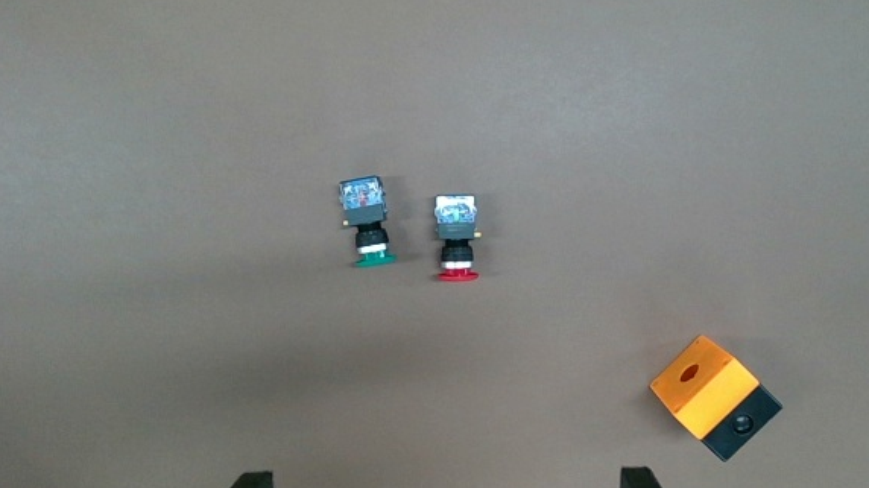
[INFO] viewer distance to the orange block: 505 mm.
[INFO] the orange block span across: 71 mm.
